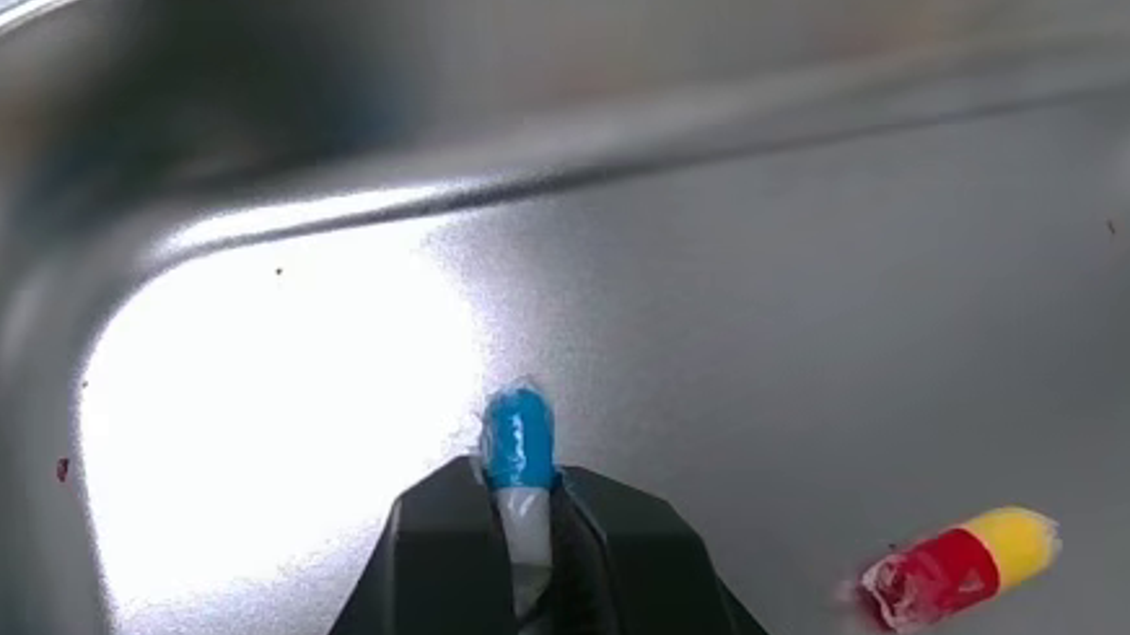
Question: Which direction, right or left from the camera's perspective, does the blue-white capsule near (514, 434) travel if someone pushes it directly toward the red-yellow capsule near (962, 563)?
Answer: right

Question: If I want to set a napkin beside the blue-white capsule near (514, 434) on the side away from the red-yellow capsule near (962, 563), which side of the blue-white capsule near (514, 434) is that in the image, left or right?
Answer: left

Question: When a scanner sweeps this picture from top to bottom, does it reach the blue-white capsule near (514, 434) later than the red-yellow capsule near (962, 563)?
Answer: no

